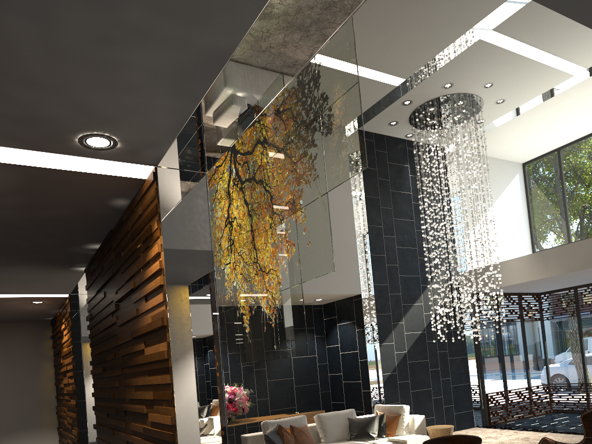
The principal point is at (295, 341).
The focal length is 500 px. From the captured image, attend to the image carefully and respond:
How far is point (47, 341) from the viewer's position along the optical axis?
8.93 meters

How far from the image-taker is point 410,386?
9.49m

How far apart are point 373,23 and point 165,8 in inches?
232

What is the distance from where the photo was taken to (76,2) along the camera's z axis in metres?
1.60

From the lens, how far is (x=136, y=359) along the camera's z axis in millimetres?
3409

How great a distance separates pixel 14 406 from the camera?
859 cm

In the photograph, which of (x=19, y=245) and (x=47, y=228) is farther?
(x=19, y=245)

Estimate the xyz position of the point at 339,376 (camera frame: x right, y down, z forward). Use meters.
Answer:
(0.85, 0.68, 9.82)

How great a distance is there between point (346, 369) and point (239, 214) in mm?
5320

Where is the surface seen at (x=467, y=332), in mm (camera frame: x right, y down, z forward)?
(3602, -202, 10441)

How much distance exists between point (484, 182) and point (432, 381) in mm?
4815

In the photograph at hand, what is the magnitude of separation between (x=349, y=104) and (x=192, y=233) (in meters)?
1.37

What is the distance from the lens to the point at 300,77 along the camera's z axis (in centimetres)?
377

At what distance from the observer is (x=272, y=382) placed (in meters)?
9.47

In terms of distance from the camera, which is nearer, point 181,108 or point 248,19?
point 248,19

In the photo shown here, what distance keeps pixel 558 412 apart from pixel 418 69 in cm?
804

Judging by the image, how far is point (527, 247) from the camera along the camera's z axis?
1173 cm

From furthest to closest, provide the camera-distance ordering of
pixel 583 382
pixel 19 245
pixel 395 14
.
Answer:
pixel 583 382 > pixel 395 14 > pixel 19 245

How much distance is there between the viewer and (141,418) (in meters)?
3.47

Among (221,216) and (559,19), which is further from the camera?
(559,19)

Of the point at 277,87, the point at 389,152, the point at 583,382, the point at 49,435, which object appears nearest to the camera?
the point at 277,87

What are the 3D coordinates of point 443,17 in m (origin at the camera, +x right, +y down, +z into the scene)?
(1.92, -4.22, 6.50)

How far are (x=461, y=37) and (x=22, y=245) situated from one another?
6356 mm
